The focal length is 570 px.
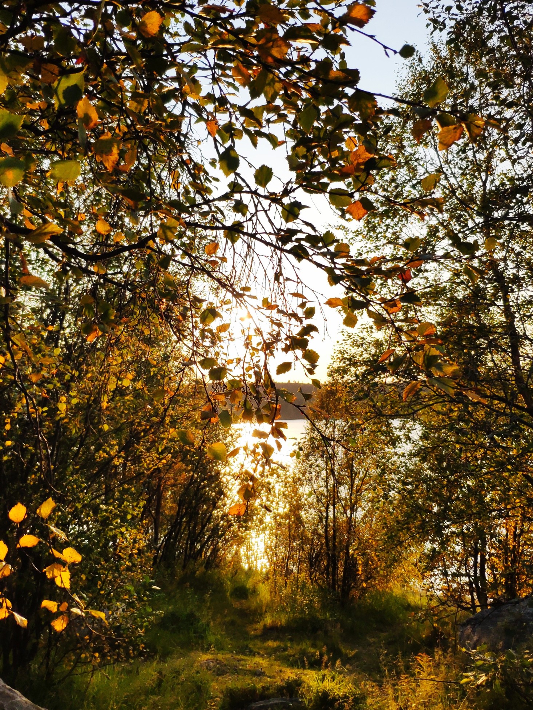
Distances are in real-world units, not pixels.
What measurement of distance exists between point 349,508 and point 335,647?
3.32 meters

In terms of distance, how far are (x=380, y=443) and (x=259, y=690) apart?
3.76 metres

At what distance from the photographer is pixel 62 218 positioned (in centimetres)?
232

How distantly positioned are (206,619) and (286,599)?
210 cm

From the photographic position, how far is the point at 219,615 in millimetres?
12153

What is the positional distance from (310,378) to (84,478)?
200 inches

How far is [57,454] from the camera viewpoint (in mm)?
5828

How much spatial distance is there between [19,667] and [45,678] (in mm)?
271

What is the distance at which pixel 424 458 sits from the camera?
799 cm

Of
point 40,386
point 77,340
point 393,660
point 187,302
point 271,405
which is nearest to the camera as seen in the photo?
point 271,405

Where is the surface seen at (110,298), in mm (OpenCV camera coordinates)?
(-1124, -407, 4047)

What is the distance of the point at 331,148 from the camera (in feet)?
4.93

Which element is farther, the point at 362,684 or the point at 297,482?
the point at 297,482

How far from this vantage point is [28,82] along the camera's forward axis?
84.8 inches

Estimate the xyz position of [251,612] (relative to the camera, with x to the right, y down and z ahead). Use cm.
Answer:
(-33, 553, 1262)

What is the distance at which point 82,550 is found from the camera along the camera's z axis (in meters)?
5.50

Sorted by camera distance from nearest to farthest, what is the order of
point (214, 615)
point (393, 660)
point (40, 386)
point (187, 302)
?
point (187, 302) < point (40, 386) < point (393, 660) < point (214, 615)

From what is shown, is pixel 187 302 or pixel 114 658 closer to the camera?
pixel 187 302

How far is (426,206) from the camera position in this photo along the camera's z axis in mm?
1522

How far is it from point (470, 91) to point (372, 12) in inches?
244

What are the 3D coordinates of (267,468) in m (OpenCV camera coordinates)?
(0.00, 0.36, 1.84)

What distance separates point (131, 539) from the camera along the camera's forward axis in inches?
244

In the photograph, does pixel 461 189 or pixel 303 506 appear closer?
pixel 461 189
